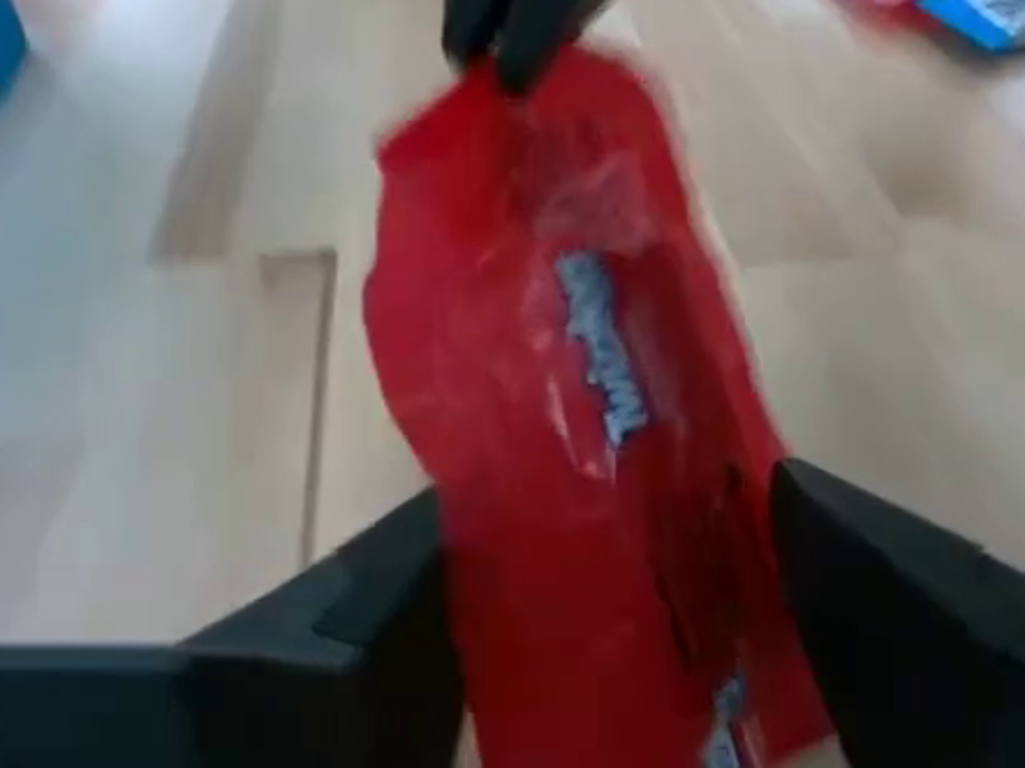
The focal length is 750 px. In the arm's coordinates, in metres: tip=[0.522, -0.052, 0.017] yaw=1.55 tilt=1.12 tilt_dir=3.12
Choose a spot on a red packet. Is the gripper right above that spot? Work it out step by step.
Red packet: at (563, 359)
Going straight down, the gripper lands at: (635, 489)
Gap right in the image ≈ -0.010 m
Gap up in the image ≈ 0.000 m
Image right, in the arm's axes = (cos(yaw), sin(yaw)) = (cos(1.55), sin(1.55)) = (0.021, 1.000)
Image up, in the arm's axes = (-sin(yaw), cos(yaw)) = (-1.000, 0.021)
Move = gap right × image right + gap up × image up = -0.010 × (0.021, 1.000) + 0.000 × (-1.000, 0.021) = (0.000, -0.010) m
Target = tip + move = (0.522, -0.052) + (0.000, -0.010) = (0.522, -0.062) m
Distance to move = √(0.000² + (-0.010)²) = 0.010 m
Lined up (within 0.02 m)? 0.010 < 0.02, so yes
